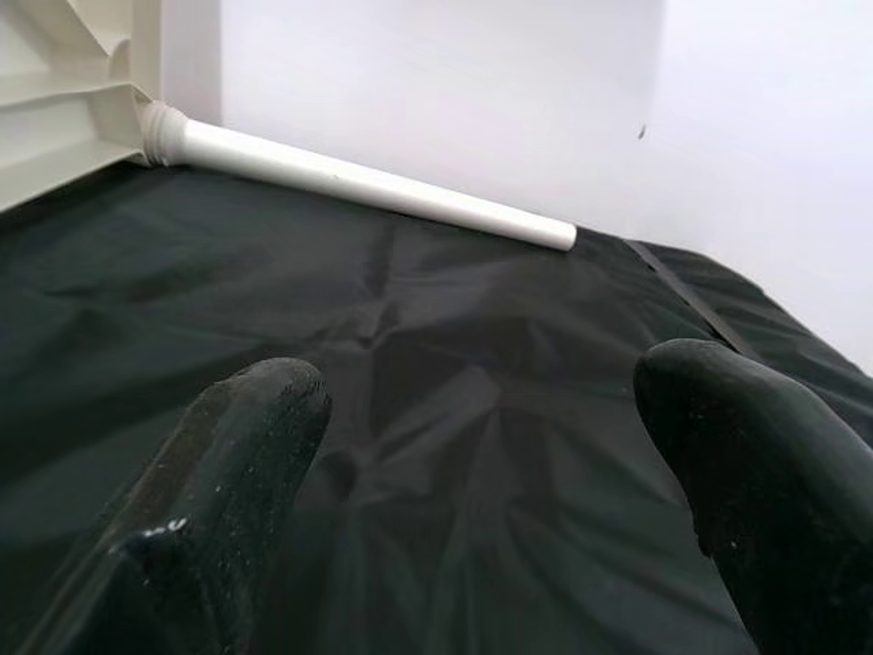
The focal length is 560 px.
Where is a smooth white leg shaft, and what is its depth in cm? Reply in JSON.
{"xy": [178, 139], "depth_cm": 46.6}
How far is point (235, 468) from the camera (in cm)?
6.5
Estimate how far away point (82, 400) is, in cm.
20.9
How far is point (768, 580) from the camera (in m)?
0.066
